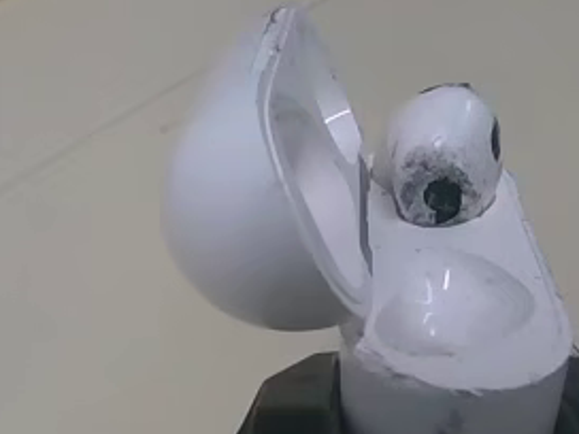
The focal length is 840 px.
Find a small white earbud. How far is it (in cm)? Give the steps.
Position in the image: (445, 132)
Edges: (388, 156), (499, 156)
Size in the image = 499 - 388 = 111 px
Physical size ≈ 1.1 cm
Distance = focal length · physical size / size in the image = 840 · 1.1 / 111 = 8.3 cm
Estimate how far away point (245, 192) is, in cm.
6.9
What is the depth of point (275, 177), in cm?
6.9
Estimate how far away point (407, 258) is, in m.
0.077
